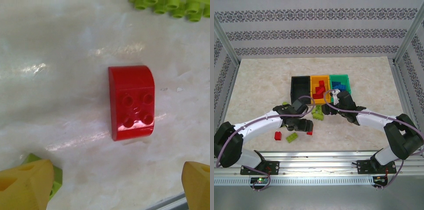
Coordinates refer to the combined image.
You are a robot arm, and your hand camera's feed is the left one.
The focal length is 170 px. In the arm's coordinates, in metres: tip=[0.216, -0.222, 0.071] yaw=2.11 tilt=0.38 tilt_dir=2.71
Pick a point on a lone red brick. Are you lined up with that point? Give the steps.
Lone red brick: at (132, 103)
Going straight down, the gripper lands at: (96, 130)
Gap right in the picture ≈ 0.024 m
Gap up in the picture ≈ 0.026 m
Picture right, in the arm's axes = (cos(yaw), sin(yaw)) = (cos(2.11), sin(2.11)) = (-0.513, 0.858)
Picture up, in the arm's axes = (-sin(yaw), cos(yaw)) = (-0.858, -0.513)
Move = gap right × picture right + gap up × picture up = 0.024 × (-0.513, 0.858) + 0.026 × (-0.858, -0.513) = (-0.035, 0.007) m
Target = tip + move = (0.216, -0.222) + (-0.035, 0.007) = (0.181, -0.215) m
Distance to move = √((-0.035)² + 0.007²) = 0.036 m
Lined up (within 0.02 m)? 0.036 ≥ 0.02, so no
